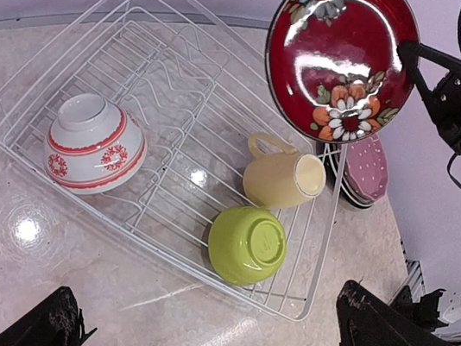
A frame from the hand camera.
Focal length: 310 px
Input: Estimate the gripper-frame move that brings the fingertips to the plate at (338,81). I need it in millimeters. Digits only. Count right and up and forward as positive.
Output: [119, 36, 185]
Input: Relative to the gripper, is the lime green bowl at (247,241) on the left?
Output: no
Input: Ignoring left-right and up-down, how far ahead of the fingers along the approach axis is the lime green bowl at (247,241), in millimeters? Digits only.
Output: 209
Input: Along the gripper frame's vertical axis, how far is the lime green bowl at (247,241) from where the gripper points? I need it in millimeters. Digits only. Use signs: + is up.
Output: -163
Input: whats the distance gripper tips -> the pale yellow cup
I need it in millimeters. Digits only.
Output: 292
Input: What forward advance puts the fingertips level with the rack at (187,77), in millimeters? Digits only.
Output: 426
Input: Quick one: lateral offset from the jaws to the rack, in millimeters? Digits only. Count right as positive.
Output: -24
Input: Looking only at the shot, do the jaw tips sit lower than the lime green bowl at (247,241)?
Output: yes
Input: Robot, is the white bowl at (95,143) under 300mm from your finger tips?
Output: yes
